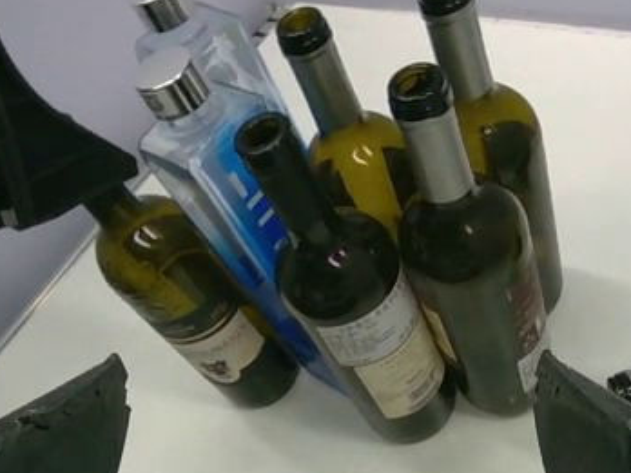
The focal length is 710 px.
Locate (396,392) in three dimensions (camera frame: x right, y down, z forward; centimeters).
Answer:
(5.3, 10.2, 46.0)

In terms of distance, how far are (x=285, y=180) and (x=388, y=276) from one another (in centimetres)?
9.1

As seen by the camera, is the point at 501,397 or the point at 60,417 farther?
the point at 501,397

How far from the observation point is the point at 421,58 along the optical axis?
0.808 metres

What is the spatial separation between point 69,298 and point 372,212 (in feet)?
1.456

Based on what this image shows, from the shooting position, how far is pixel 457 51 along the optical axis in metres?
0.382

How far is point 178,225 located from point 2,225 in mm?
115

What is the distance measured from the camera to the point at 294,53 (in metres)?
0.388

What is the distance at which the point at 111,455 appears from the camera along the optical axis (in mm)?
139

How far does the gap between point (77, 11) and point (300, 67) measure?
504 millimetres

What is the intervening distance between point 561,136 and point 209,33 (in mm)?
374

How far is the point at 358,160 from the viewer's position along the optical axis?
434 millimetres

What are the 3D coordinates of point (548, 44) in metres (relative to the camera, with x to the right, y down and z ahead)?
(0.247, -0.203, 0.752)

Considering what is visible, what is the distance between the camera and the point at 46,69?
793 millimetres

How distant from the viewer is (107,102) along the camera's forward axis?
860 mm

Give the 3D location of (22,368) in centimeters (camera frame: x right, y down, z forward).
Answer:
(-29.5, 13.4, 72.7)

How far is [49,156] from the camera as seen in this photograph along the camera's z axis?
39.8cm

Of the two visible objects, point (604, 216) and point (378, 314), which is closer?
point (378, 314)

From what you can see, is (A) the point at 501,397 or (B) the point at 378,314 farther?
(A) the point at 501,397

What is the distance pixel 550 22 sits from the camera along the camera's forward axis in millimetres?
772

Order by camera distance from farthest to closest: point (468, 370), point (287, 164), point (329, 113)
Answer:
1. point (468, 370)
2. point (329, 113)
3. point (287, 164)

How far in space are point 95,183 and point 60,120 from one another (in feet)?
0.142

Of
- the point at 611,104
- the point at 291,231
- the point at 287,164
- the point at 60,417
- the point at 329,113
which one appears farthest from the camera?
the point at 611,104
